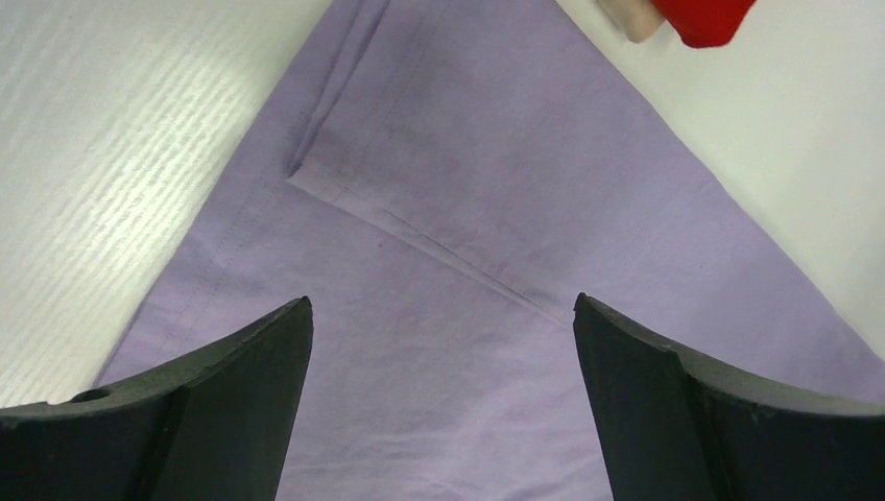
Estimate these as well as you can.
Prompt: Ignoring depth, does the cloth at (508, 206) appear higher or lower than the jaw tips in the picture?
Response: higher

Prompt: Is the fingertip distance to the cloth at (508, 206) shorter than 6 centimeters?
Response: no

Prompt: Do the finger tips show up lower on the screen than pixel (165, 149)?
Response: yes

